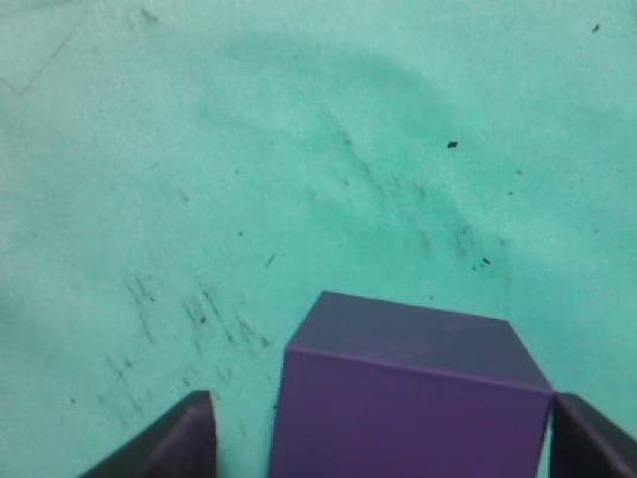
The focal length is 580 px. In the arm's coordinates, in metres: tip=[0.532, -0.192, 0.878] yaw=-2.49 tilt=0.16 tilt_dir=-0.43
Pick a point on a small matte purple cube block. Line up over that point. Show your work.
Small matte purple cube block: pixel (404, 452)
Spot straight below the gripper: (377, 386)
Error right in the picture ~ 0.005 m
Error up in the picture ~ -0.013 m
Picture right, in the arm's axes = (cos(yaw), sin(yaw)) = (cos(-2.49), sin(-2.49)) = (-0.795, -0.606)
Picture up, in the arm's axes = (-sin(yaw), cos(yaw)) = (0.606, -0.795)
Move = error right * picture right + error up * picture up = 0.005 * (-0.795, -0.606) + (-0.013) * (0.606, -0.795) = (-0.012, 0.007) m
Goal = tip + move = (0.532, -0.192) + (-0.012, 0.007) = (0.520, -0.185) m
Distance to move = sqrt((-0.012)**2 + 0.007**2) = 0.014 m
Lined up already (within 0.02 m)? 0.014 < 0.02, so yes
